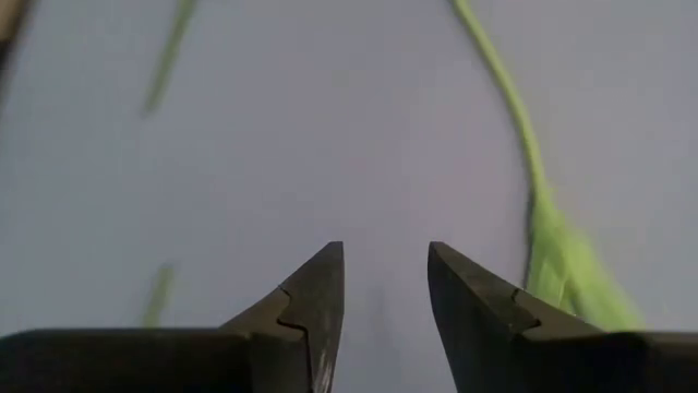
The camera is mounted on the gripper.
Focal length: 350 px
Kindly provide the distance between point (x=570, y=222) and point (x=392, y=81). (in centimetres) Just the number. 12.4
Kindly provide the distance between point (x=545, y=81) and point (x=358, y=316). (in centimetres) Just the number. 16.7
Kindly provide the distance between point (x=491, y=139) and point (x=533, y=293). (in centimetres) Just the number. 8.3
